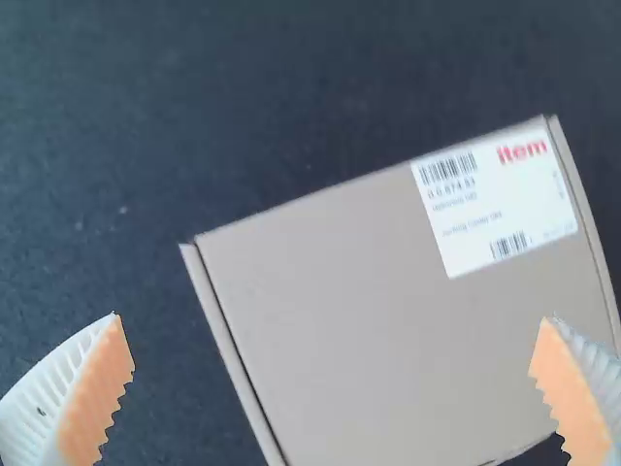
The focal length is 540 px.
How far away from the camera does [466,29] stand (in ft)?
1.033

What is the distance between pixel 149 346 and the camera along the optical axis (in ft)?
0.935

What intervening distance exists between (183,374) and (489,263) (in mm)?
179

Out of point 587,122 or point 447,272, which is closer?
point 447,272

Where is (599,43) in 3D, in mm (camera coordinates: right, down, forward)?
(198, -149, 327)

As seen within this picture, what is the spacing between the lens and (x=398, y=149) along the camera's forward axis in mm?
305

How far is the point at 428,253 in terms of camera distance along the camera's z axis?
20.9cm

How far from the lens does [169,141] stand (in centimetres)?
29.5

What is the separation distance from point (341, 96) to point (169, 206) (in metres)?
0.118

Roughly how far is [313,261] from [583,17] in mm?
290

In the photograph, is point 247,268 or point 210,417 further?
point 210,417

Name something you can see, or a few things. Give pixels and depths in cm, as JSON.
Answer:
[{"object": "lid", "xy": [495, 206], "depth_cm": 21.3}]

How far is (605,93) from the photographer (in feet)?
1.062

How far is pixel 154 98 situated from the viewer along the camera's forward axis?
0.970 feet

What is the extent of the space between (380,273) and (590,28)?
273 millimetres

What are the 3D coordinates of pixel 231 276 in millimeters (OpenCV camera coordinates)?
(-40, 13, 203)

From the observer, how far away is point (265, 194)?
0.975 ft

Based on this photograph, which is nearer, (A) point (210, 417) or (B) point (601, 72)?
(A) point (210, 417)
